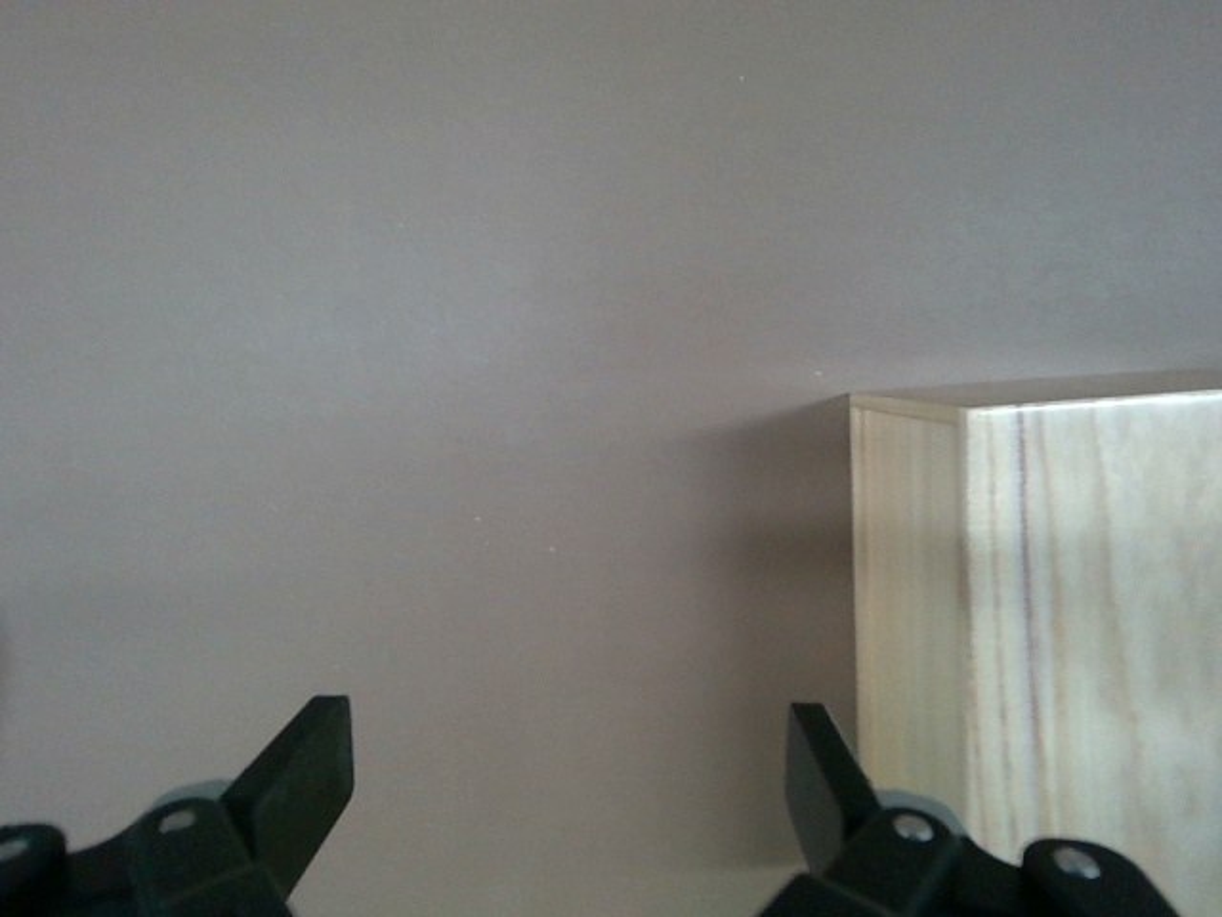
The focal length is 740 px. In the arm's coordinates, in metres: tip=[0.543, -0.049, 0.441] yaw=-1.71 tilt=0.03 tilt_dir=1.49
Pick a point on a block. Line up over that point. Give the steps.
Block: at (1037, 520)
Going straight down, the gripper lands at: (620, 493)
Offset right in the picture: about 0.228 m
Offset up in the picture: about 0.009 m (measured in the arm's xy plane; from this camera angle, the point appears below the landing spot)
Picture right, in the arm's axes = (cos(yaw), sin(yaw)) = (cos(-1.71), sin(-1.71)) = (-0.139, -0.990)
Picture up, in the arm's axes = (-sin(yaw), cos(yaw)) = (0.990, -0.139)
Move = offset right * picture right + offset up * picture up = 0.228 * (-0.139, -0.990) + 0.009 * (0.990, -0.139) = (-0.023, -0.227) m
Goal = tip + move = (0.543, -0.049) + (-0.023, -0.227) = (0.520, -0.276) m
Distance to move = sqrt((-0.023)^2 + (-0.227)^2) = 0.228 m
Lined up already (within 0.02 m)? 0.228 >= 0.02, so no
